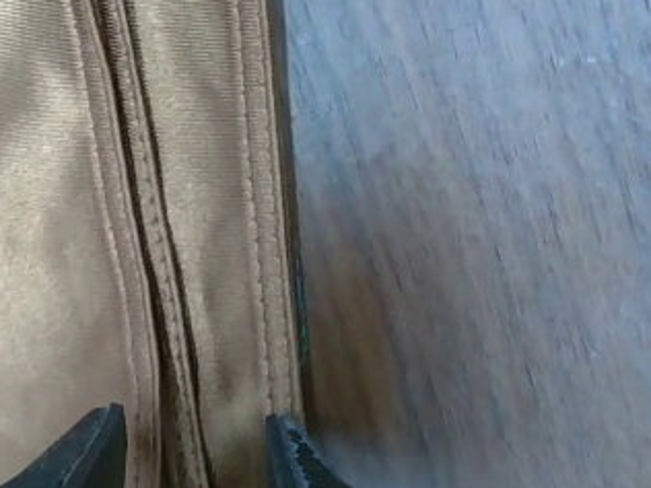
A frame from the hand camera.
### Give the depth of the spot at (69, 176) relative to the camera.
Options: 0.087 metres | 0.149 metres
0.149 metres

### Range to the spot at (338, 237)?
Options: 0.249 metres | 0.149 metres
0.149 metres

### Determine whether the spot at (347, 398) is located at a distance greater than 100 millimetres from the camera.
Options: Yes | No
Yes

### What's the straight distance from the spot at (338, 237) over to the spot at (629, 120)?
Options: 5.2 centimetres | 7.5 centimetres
5.2 centimetres

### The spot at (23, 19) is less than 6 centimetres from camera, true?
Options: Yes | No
No

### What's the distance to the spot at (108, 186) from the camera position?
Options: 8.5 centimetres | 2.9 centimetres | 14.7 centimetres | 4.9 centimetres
14.7 centimetres

